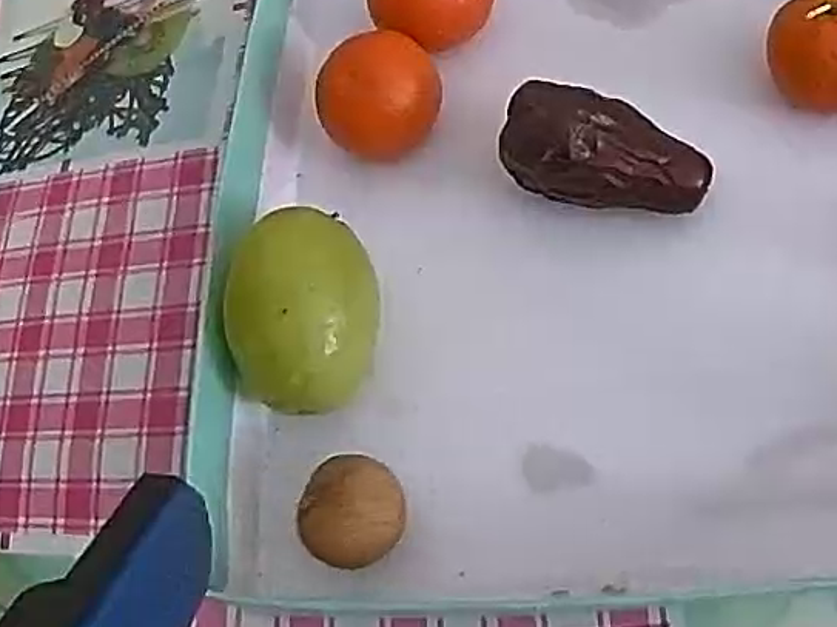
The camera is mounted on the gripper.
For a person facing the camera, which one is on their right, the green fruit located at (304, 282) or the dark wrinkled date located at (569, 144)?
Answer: the green fruit
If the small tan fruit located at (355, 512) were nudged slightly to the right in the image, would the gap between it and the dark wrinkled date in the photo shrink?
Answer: yes
